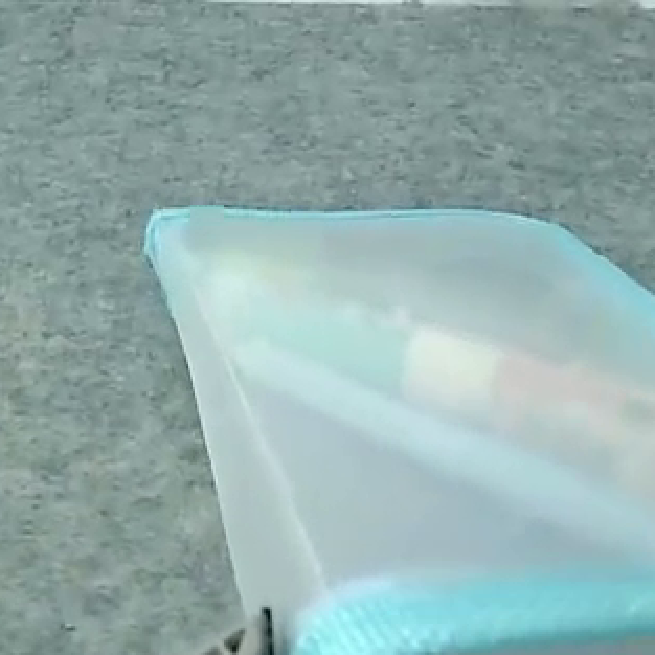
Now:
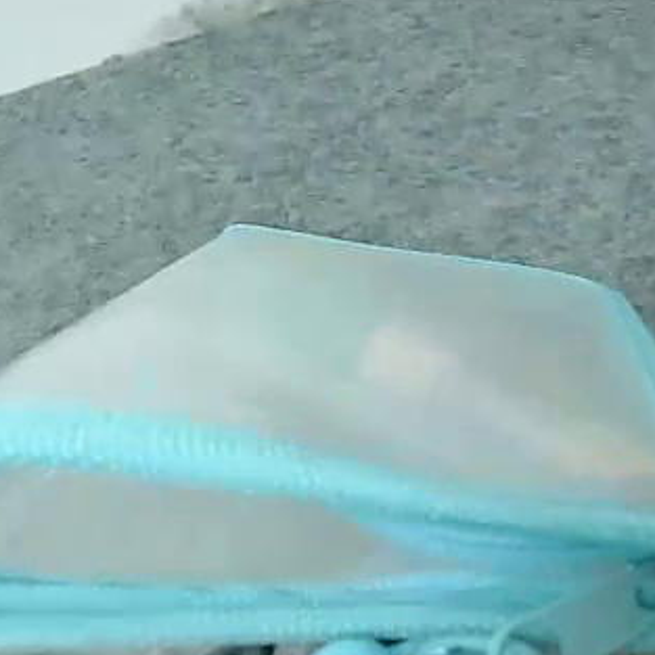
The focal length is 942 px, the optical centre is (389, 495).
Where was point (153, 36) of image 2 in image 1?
out of view
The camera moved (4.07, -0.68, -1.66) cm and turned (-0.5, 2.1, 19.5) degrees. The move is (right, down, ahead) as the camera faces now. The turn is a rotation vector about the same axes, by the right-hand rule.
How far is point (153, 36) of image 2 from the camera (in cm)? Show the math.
Match in image 1: out of view, so can't triangulate
Estimated depth ~ 36.7 cm
